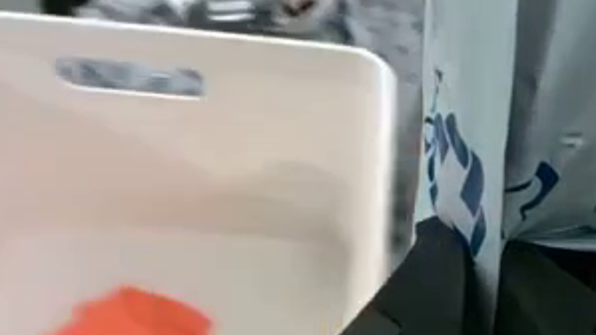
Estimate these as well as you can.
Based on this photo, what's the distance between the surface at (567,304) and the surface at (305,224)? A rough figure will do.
approx. 44 centimeters

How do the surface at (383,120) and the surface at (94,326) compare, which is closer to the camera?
the surface at (383,120)

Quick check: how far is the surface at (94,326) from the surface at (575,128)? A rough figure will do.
approx. 46 centimeters

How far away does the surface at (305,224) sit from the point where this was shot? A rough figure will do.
approx. 51 centimeters

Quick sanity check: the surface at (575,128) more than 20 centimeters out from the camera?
no

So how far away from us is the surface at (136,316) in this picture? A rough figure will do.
approx. 51 centimeters

